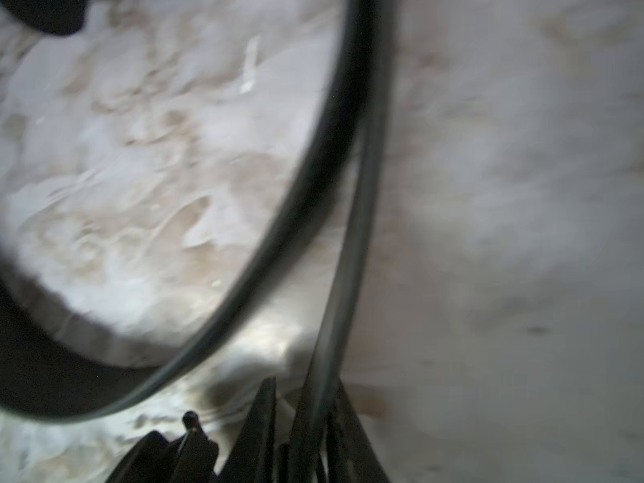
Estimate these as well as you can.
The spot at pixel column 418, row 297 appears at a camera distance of 88 mm.
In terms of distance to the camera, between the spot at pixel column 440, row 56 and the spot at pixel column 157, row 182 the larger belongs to the spot at pixel column 157, row 182.
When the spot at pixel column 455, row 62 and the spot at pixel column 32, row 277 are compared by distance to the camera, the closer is the spot at pixel column 455, row 62.
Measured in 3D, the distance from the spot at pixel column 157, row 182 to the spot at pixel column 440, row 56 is 108 mm.
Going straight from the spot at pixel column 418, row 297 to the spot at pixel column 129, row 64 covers 138 mm.
